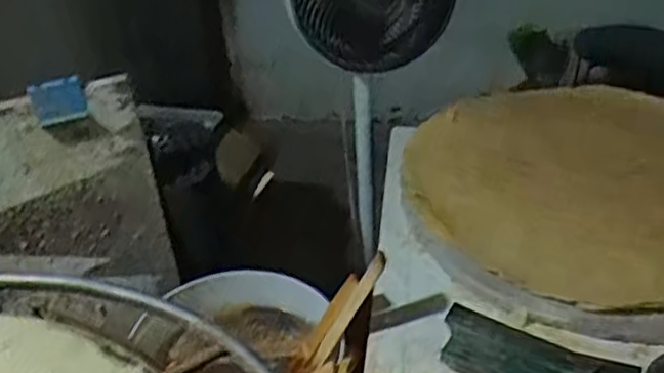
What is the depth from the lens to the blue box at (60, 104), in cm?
95.9
